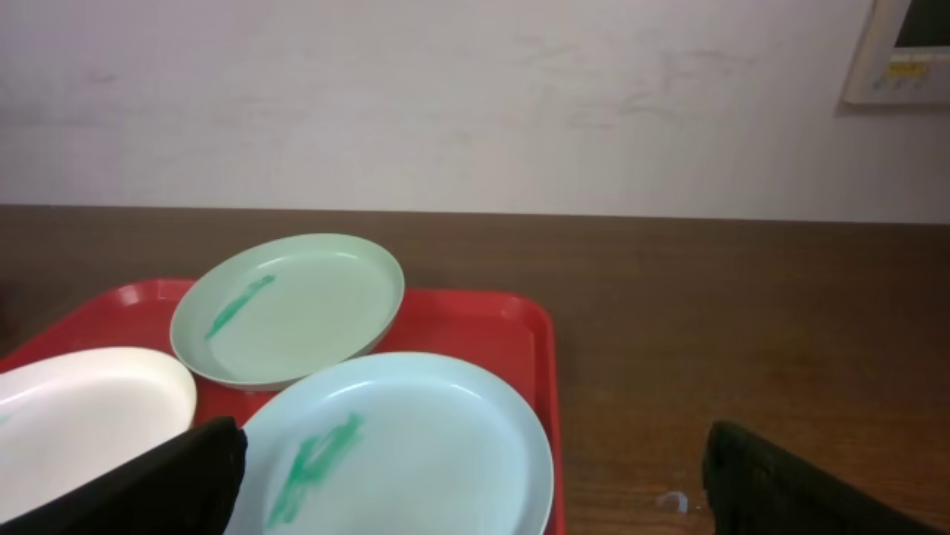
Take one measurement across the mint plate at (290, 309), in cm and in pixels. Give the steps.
True span ≈ 18.7 cm
Edges: (178, 356), (397, 262)
Span in pixels = sqrt((397 - 178)^2 + (356 - 262)^2) = 238 px
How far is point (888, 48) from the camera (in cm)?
49.0
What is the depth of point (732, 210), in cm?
59.6
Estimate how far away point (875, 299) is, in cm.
43.9
